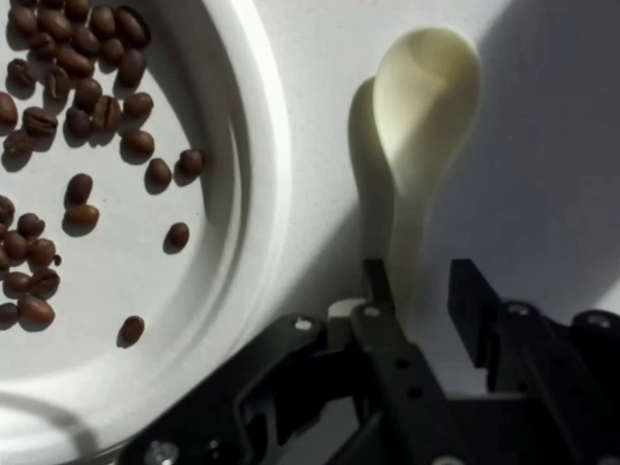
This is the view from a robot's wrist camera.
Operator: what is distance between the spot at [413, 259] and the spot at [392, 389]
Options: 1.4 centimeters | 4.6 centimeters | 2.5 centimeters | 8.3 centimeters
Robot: 8.3 centimeters
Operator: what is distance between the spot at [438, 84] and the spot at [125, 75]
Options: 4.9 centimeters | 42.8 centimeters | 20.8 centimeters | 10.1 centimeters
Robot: 10.1 centimeters
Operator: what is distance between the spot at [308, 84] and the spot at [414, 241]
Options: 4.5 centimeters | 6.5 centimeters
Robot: 6.5 centimeters
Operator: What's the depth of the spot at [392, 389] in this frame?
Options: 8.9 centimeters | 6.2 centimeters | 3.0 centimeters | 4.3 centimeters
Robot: 8.9 centimeters
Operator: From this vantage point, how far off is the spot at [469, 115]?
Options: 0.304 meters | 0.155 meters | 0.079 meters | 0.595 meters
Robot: 0.155 meters
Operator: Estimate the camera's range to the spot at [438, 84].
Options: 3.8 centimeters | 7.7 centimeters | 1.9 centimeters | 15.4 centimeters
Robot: 15.4 centimeters
